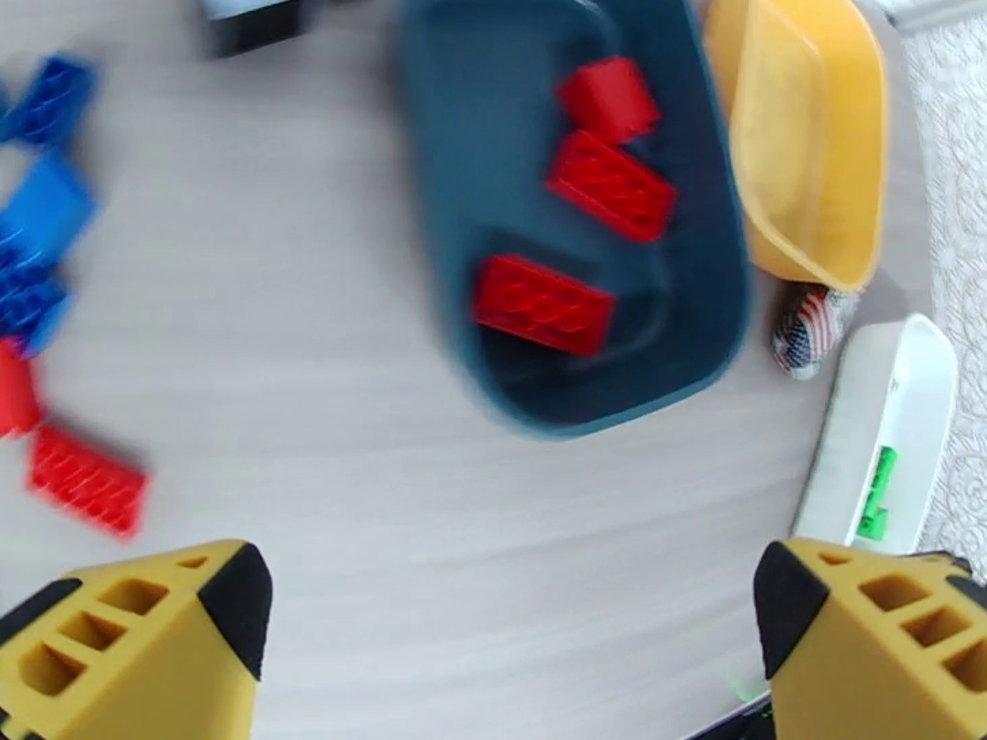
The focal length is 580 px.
Input: Compute the distance from the fingertips to the red studded plastic brick at x=531, y=302. Roughly is fine. Don't use digits.
Output: Eight inches.
